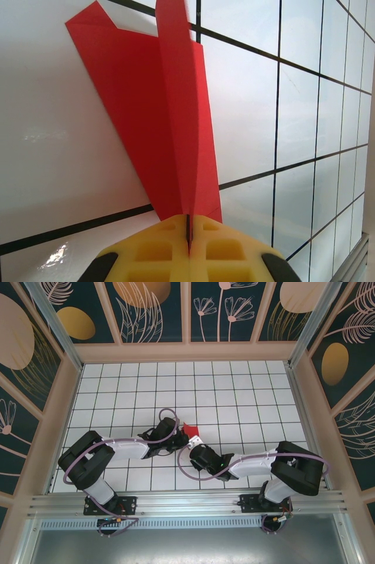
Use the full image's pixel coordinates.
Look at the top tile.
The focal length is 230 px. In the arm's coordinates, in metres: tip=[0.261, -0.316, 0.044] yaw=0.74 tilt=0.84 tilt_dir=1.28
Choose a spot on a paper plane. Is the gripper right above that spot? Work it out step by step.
Paper plane: pixel (158, 112)
Going straight down, the gripper lands at: (141, 205)
Gap right in the image ≈ 0.009 m
Gap up in the image ≈ 0.049 m
Image right, in the arm's axes = (cos(yaw), sin(yaw)) = (cos(0.74), sin(0.74)) = (0.738, 0.674)
Image up, in the arm's axes = (-sin(yaw), cos(yaw)) = (-0.674, 0.738)
Move = gap right × image right + gap up × image up = 0.009 × (0.738, 0.674) + 0.049 × (-0.674, 0.738) = (-0.026, 0.042) m
Target = tip + move = (0.261, -0.316) + (-0.026, 0.042) = (0.235, -0.274) m
Length of the move = √((-0.026)² + 0.042²) = 0.049 m
Lined up (within 0.02 m)? 0.049 ≥ 0.02, so no
